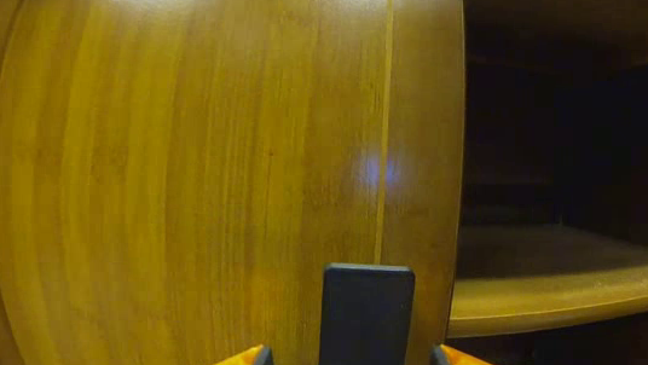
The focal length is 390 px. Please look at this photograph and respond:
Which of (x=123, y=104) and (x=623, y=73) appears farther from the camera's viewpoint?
(x=623, y=73)

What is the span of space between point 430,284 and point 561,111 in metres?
0.476

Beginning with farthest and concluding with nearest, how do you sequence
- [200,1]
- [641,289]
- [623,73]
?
[623,73]
[641,289]
[200,1]

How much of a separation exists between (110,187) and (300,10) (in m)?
0.122

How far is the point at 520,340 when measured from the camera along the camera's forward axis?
0.536 meters

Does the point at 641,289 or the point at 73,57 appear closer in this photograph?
the point at 73,57

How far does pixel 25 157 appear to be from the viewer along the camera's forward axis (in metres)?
0.156

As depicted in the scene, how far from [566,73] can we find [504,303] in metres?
0.437

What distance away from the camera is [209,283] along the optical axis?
0.159 metres

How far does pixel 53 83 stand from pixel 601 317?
32.5 cm

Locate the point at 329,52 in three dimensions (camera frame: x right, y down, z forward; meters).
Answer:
(0.002, -0.061, 0.152)

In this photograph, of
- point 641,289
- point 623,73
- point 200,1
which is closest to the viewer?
point 200,1

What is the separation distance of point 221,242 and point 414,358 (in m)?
0.103

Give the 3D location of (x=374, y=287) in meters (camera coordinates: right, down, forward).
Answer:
(0.016, 0.039, 0.120)

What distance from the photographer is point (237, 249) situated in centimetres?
15.8

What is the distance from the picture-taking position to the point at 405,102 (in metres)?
0.151

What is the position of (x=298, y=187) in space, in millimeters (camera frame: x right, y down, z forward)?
(-11, 3, 155)

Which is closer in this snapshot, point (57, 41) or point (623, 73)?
point (57, 41)

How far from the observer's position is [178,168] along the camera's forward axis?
156 mm

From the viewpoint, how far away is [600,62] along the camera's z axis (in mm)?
344

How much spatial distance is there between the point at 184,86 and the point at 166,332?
12.8 cm

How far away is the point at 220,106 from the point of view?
0.154 m

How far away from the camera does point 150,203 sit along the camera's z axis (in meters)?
0.157
